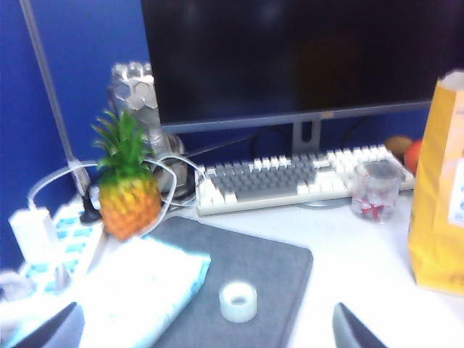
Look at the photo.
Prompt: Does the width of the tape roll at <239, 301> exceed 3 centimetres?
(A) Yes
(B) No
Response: A

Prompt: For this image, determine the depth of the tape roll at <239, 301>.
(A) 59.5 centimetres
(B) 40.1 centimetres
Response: B

